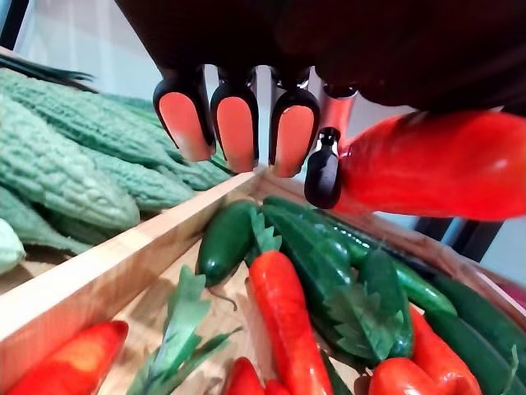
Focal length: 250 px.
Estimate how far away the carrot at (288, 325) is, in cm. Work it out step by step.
Physical size ~ 2.9 cm
Opposite edges: (268, 332), (308, 320)
Apparent size = sqrt((308 - 268)**2 + (332 - 320)**2) = 42 px
Distance = focal length * physical size / apparent size = 250 * 2.9 / 42 = 17.3 cm
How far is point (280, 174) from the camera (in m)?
0.113
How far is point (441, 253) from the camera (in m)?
0.433
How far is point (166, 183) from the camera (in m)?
0.247
